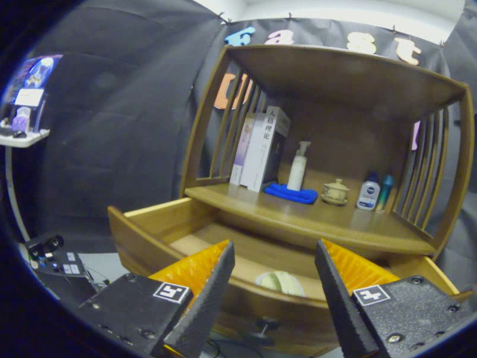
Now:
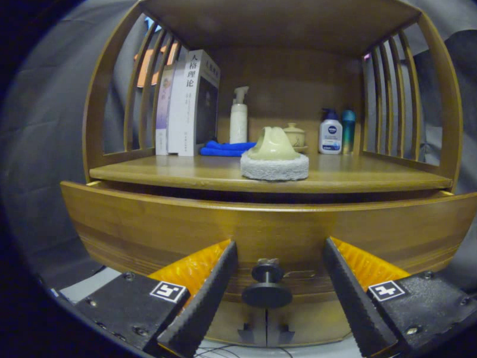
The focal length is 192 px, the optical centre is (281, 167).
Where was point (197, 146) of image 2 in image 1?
[263, 185]
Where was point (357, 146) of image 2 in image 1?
[388, 206]
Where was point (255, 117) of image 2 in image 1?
[312, 168]
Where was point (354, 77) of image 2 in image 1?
[401, 145]
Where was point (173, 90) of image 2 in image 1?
[252, 137]
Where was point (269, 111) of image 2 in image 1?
[324, 164]
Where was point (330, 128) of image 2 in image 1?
[369, 189]
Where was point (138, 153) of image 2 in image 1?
[218, 180]
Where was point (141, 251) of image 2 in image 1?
hidden
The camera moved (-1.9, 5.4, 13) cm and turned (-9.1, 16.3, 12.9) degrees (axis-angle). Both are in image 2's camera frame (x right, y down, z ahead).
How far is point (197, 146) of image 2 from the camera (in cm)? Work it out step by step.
Match in image 1: (263, 185)
Lens distortion: too large to triangulate
Depth by eye ≈ 38.0 cm
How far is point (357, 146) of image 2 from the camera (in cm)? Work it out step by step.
Match in image 1: (388, 206)
Lens distortion: too large to triangulate
Depth by eye ≈ 53.4 cm
